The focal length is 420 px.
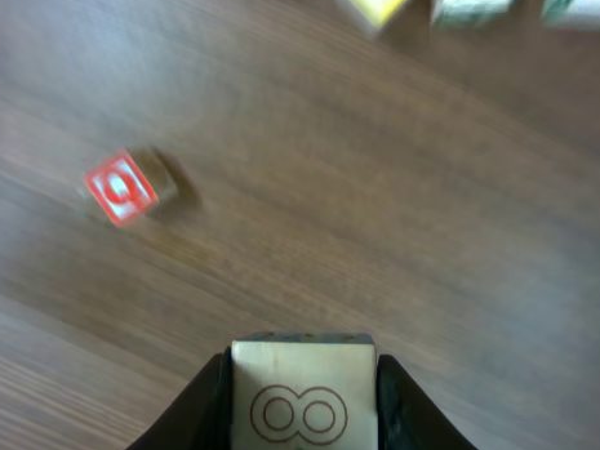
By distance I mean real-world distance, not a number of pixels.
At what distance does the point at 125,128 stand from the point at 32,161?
62mm

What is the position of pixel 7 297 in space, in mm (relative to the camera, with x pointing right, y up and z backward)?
(-189, -47, -271)

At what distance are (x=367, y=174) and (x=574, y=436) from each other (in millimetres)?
216

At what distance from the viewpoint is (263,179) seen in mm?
237

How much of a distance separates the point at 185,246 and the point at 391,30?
0.546 feet

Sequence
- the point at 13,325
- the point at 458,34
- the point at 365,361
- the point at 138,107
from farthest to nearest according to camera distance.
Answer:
the point at 13,325 → the point at 138,107 → the point at 458,34 → the point at 365,361

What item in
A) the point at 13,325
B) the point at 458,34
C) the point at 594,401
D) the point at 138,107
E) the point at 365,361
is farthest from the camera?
the point at 13,325

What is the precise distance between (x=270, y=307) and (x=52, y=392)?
168 millimetres

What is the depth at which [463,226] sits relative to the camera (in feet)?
0.771

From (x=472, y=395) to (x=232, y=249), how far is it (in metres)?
0.176

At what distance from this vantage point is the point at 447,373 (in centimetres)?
25.9

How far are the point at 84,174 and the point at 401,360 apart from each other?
0.726 feet

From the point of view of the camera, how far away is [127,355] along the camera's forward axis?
275mm

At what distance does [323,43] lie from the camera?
0.217m

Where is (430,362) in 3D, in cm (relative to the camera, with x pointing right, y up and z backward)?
(8.1, -8.6, -25.8)

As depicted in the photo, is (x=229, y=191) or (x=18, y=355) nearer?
(x=229, y=191)

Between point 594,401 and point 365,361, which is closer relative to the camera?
point 365,361

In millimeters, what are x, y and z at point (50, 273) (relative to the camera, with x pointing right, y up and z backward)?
(-157, -31, -264)

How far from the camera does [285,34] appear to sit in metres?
0.217

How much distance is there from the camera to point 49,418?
29.3cm

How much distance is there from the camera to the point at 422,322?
0.826ft

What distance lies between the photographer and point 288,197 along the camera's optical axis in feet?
0.784

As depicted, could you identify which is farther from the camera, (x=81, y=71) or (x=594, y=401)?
(x=594, y=401)
